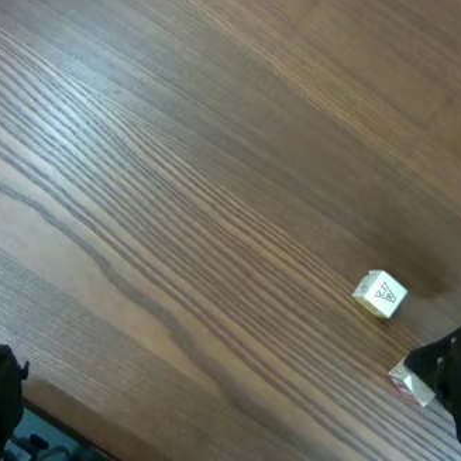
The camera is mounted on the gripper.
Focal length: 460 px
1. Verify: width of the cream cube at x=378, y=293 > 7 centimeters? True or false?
false
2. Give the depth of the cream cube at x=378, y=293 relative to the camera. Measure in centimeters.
Approximately 39.2 centimeters.
